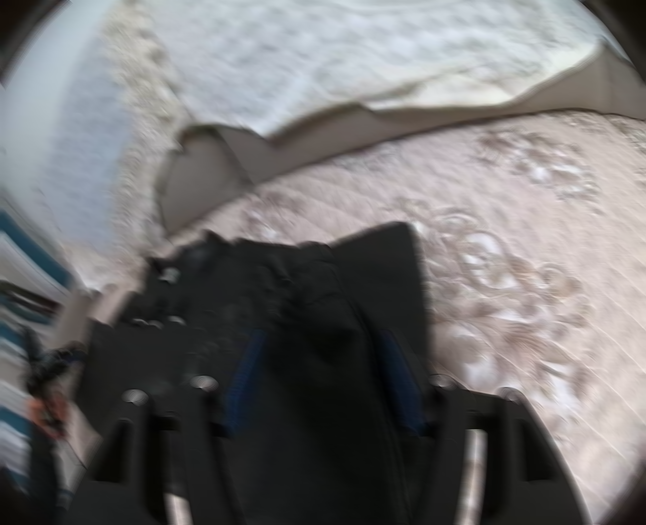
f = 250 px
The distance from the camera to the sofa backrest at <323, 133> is 0.293 metres.
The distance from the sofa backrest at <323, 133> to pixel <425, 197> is 0.170 metres.
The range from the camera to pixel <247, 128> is 0.302 metres.
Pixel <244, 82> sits 0.252 metres from the camera.
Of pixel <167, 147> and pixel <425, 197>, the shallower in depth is pixel <425, 197>.
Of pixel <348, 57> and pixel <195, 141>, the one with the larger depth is pixel <195, 141>.
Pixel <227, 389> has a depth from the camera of 0.073 metres.
